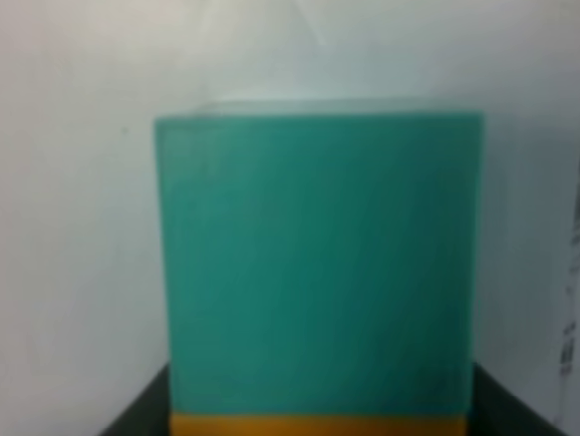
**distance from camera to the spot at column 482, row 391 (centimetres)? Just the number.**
10.2

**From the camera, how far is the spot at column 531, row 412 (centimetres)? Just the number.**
10.5

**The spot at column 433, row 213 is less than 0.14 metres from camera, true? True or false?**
True.

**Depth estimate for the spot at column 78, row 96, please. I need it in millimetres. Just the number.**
120

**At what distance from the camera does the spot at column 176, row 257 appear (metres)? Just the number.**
0.087

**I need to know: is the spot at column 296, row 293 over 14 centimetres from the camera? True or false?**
False.

